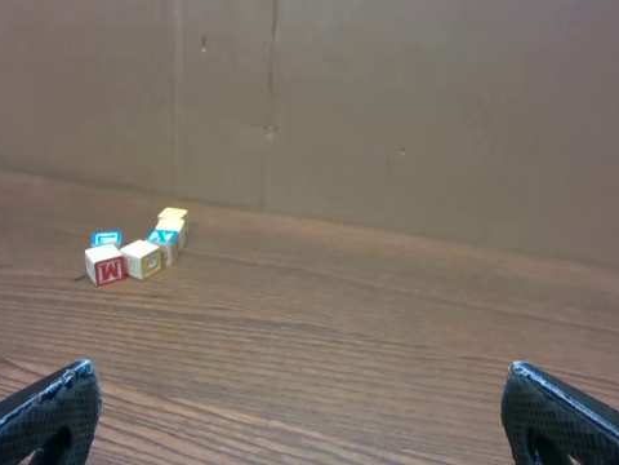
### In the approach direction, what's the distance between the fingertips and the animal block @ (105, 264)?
I'd say 30.5 cm.

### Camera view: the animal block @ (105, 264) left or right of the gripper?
It's left for the animal block @ (105, 264).

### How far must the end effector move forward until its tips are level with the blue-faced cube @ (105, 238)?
The blue-faced cube @ (105, 238) is 34.7 cm ahead.

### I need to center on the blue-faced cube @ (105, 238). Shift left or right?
Left, I think.

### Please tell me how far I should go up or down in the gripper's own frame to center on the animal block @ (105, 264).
In the end effector's frame, the vertical correction needed to align with the animal block @ (105, 264) is 14.0 cm down.

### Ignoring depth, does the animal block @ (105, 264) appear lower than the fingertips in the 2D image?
No.

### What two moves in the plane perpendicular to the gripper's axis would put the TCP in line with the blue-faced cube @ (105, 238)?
Move the gripper 21.8 cm to the left and 13.0 cm down.

